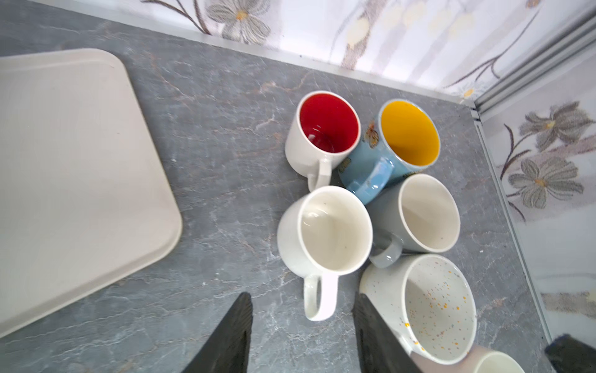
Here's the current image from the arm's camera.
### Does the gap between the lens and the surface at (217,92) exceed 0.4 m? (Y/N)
N

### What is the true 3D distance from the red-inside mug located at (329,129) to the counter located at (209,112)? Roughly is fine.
0.17 m

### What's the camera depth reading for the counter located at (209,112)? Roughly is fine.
0.30 m

